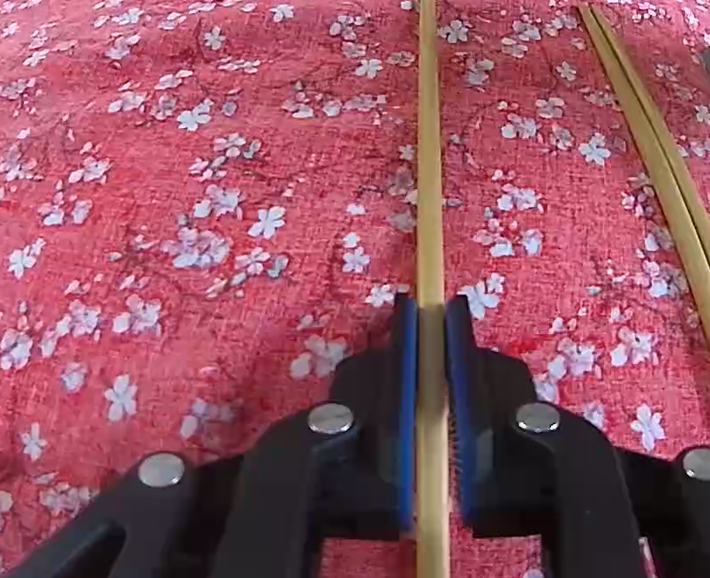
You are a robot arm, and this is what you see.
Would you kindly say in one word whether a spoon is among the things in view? No
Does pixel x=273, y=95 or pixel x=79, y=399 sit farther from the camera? Pixel x=273, y=95.
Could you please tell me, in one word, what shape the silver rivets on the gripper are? Round
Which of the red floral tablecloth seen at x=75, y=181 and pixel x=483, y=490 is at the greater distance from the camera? The red floral tablecloth seen at x=75, y=181.
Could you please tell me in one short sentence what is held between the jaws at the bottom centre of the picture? It is a long, thin, light-brown stick that looks like a chopstick.
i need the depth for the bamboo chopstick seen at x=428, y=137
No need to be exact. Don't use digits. One hundred fifty-two millimetres.
